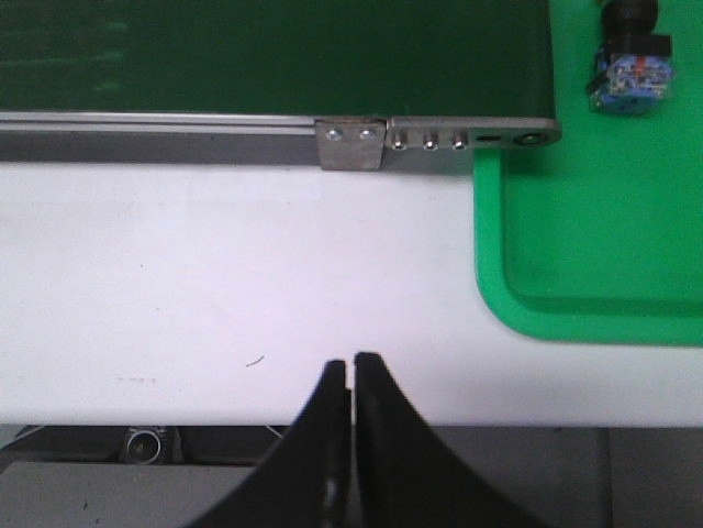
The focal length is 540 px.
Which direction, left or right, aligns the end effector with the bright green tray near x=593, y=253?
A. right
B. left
A.
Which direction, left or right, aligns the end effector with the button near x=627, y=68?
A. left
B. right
B.
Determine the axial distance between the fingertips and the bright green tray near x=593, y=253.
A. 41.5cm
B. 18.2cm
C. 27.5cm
B.
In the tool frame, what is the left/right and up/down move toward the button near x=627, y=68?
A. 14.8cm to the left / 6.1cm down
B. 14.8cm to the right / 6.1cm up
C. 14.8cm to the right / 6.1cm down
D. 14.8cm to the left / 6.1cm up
B.
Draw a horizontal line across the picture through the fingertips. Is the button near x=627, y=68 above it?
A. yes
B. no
A.
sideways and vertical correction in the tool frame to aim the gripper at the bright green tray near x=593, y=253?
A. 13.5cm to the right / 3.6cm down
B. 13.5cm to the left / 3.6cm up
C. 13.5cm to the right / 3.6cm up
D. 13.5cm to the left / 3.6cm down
A.
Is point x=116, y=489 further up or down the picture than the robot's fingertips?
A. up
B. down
B.
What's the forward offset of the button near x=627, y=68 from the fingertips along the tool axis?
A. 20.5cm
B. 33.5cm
A.
